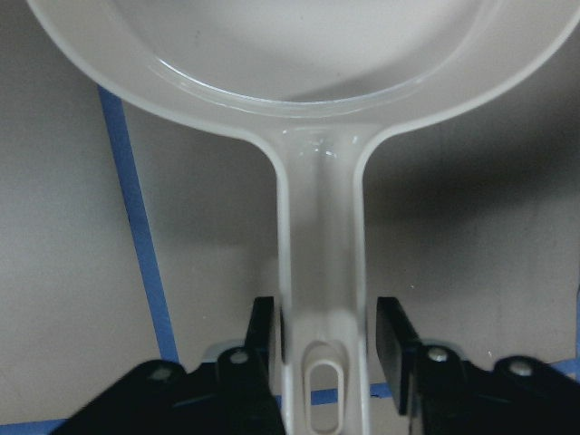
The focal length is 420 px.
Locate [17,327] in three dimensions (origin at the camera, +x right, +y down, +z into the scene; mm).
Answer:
(-156, 62, 235)

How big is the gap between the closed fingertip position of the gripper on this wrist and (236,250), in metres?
0.082

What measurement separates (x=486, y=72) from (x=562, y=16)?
0.095ft

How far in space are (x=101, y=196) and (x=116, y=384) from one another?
0.465 feet

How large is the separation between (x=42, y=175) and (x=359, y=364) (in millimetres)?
180

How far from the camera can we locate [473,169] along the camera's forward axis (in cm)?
21.7

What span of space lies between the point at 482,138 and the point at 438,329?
4.24 inches

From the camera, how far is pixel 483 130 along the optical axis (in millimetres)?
212

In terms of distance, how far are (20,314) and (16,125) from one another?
10.3 centimetres

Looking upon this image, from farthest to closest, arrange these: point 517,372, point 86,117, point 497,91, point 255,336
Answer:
point 86,117 > point 497,91 > point 255,336 > point 517,372

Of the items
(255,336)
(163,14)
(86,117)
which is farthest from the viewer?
(86,117)

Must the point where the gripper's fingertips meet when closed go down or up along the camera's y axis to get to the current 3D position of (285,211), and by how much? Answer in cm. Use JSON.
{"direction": "up", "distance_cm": 4.0}

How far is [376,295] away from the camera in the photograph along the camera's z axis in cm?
23.4

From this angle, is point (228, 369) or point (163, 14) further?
point (163, 14)

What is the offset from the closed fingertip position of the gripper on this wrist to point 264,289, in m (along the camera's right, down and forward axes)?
(-0.030, 0.001, 0.073)

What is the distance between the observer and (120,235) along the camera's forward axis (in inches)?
8.77

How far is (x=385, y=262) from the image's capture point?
0.229m

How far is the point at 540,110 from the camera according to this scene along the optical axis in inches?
8.27

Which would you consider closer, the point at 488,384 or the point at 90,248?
the point at 488,384

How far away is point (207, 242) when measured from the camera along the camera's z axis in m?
0.225

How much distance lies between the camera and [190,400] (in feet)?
0.332

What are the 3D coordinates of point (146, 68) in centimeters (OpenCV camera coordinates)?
(-6.3, -6.2, 17.7)

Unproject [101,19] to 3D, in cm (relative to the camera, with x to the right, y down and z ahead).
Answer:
(-7.8, -7.9, 16.8)

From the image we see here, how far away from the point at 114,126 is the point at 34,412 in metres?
0.178

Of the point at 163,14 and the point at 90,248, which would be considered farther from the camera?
the point at 90,248

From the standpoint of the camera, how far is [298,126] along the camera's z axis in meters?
0.156

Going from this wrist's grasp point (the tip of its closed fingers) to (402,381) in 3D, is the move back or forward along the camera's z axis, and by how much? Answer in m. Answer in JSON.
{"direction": "back", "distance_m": 0.041}
